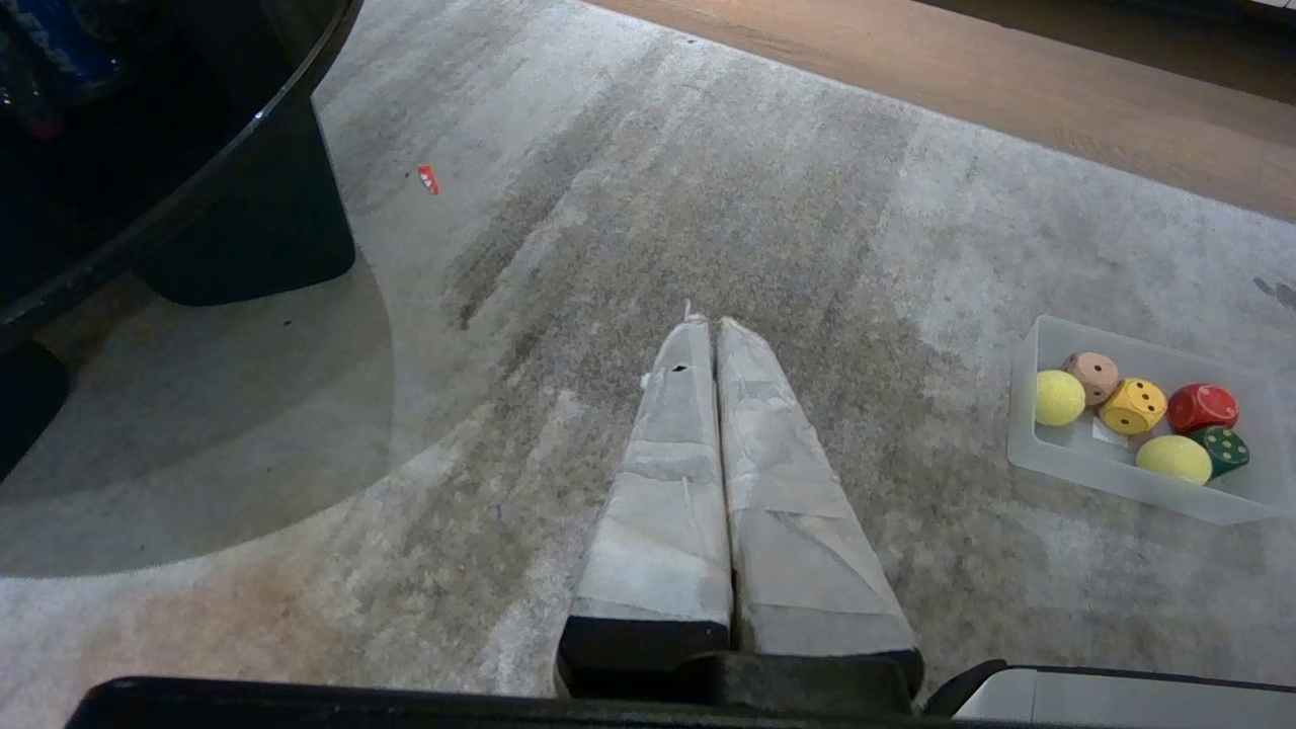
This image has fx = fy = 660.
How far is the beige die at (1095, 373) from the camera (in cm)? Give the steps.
True size: about 5.9 cm
Opposite edges: (1082, 352), (1109, 397)
Size in the image = sqrt((1109 - 1082)^2 + (397 - 352)^2) = 52 px
Distance from the camera = focal length * true size / size in the image = 660 * 5.9 / 52 = 74.9 cm
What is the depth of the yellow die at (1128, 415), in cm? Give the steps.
True size: about 6.7 cm
Opposite edges: (1114, 433), (1153, 385)
Size in the image = sqrt((1153 - 1114)^2 + (433 - 385)^2) = 62 px
Distance from the camera = focal length * true size / size in the image = 660 * 6.7 / 62 = 71.3 cm
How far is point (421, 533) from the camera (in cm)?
70.1
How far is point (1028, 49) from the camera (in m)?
1.160
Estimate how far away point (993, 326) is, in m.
0.848
